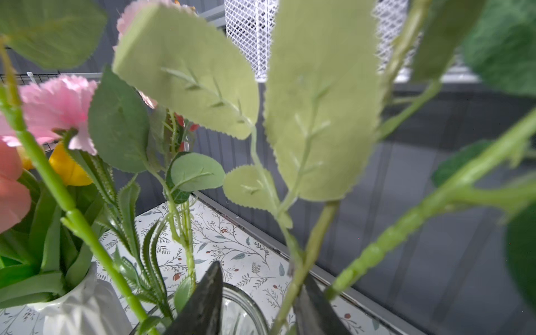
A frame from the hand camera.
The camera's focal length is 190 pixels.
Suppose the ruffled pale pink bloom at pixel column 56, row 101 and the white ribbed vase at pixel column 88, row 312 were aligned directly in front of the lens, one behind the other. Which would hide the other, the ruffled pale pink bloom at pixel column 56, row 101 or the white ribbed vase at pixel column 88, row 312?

the ruffled pale pink bloom

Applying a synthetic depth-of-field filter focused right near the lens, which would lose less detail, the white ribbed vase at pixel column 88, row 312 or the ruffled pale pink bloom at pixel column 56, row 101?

the ruffled pale pink bloom

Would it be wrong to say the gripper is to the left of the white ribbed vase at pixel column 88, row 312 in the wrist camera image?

yes

